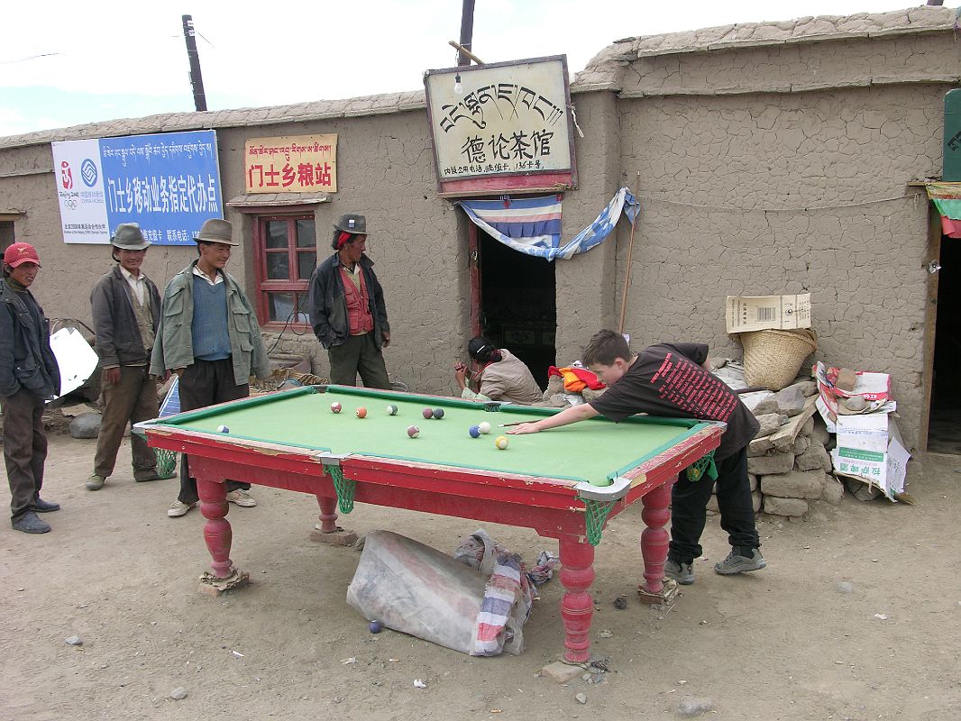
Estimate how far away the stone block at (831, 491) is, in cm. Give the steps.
Endpoints: (831, 475), (831, 504)
Real size ~ 19.5 cm
Apparent size = 504 - 475 = 29 px
Focal length ~ 800 px
Depth = focal length * real size / apparent size = 800 * 19.5 / 29 = 537.9 cm
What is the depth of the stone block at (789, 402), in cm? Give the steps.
Endpoints: (790, 385), (790, 416)
Real size ~ 21.6 cm
Apparent size = 416 - 385 = 31 px
Depth = focal length * real size / apparent size = 800 * 21.6 / 31 = 557.4 cm
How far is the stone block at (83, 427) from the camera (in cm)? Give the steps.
Endpoints: (69, 425), (100, 425)
Real size ~ 30.5 cm
Apparent size = 100 - 69 = 31 px
Depth = focal length * real size / apparent size = 800 * 30.5 / 31 = 787.1 cm
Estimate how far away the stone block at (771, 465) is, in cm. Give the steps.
Endpoints: (748, 465), (794, 462)
Real size ~ 30.6 cm
Apparent size = sqrt((794 - 748)**2 + (465 - 462)**2) = 46 px
Depth = focal length * real size / apparent size = 800 * 30.6 / 46 = 532.2 cm
